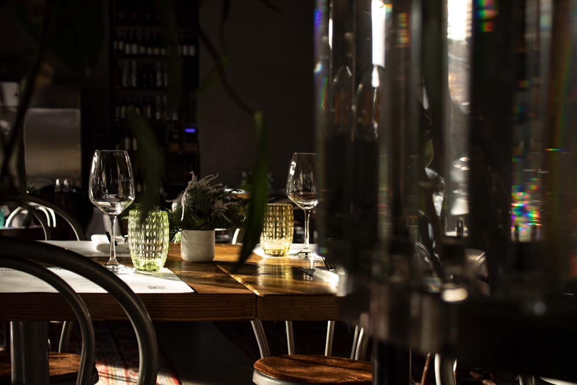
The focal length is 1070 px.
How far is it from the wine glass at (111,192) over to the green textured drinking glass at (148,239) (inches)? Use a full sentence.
A straight line from the wine glass at (111,192) to the green textured drinking glass at (148,239) would be 4.5 in long.
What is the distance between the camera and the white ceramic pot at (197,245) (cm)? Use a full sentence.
Along the camera's viewing axis, the white ceramic pot at (197,245) is 207.0 cm out.
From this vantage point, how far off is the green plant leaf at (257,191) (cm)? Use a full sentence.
Seen from the camera, the green plant leaf at (257,191) lies at a depth of 102.8 cm.
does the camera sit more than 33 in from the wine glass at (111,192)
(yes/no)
Yes
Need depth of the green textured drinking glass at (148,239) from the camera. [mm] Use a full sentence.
The green textured drinking glass at (148,239) is at a depth of 1908 mm.
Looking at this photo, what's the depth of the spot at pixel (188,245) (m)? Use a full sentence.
The spot at pixel (188,245) sits 2.074 m from the camera.
